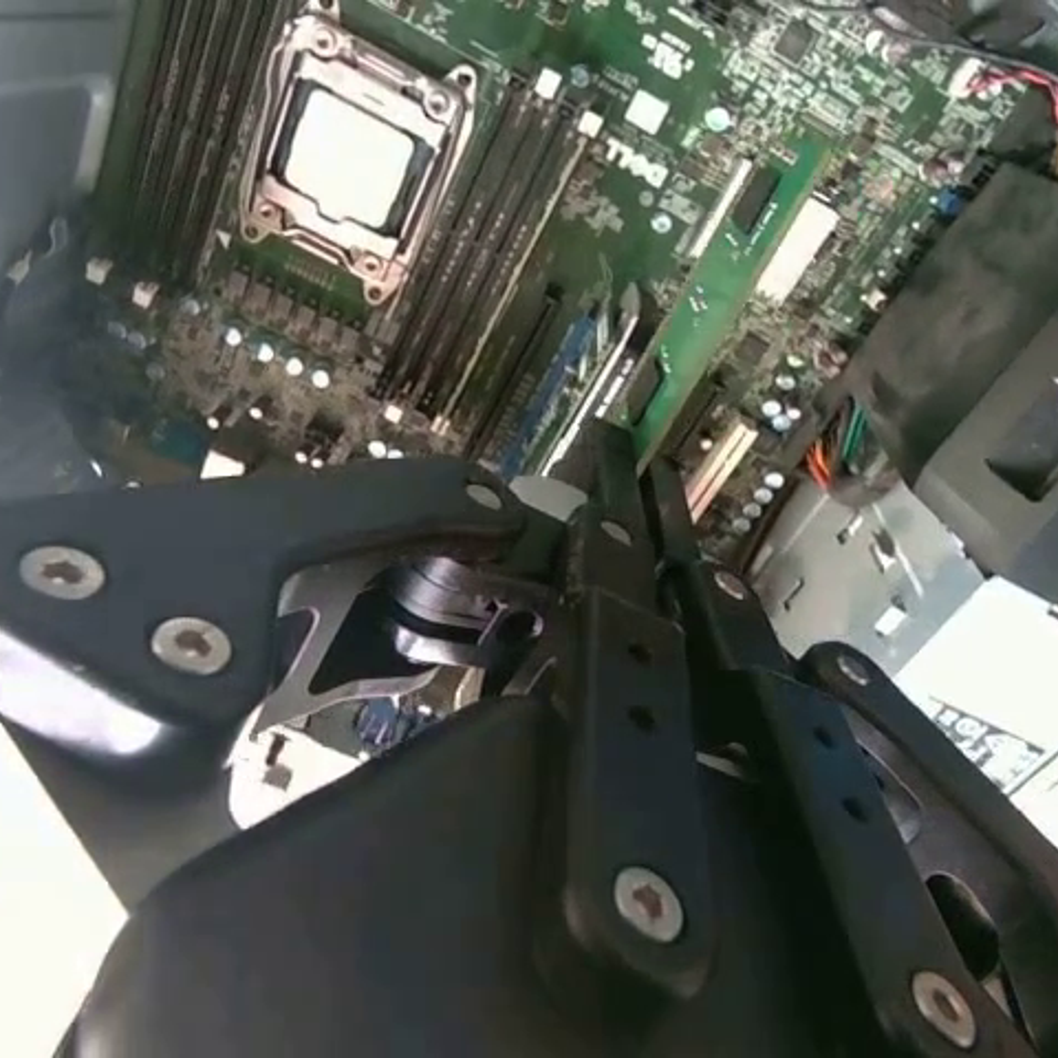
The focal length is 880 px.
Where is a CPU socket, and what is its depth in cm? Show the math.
Location: (358, 133)
Endpoints: (302, 247), (390, 55)
Span in pixels = sqrt((390 - 302)^2 + (247 - 55)^2) = 211 px
True span: about 8.3 cm
Distance from the camera = focal length * true span / span in pixels = 880 * 8.3 / 211 = 34.6 cm
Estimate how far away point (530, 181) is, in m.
0.345
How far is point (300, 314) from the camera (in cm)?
37.4
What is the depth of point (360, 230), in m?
0.354
